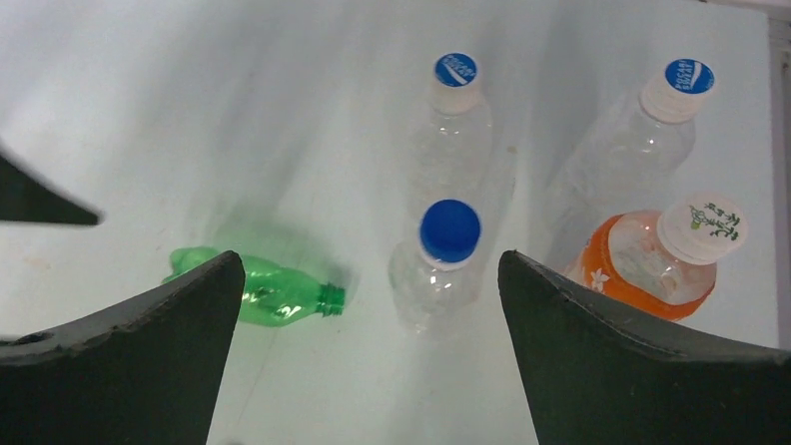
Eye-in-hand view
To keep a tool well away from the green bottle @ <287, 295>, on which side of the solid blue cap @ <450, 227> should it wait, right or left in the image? right
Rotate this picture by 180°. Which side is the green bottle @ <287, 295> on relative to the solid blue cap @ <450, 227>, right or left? right
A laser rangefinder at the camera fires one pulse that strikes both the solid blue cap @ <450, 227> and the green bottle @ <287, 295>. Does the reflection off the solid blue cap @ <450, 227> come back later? no
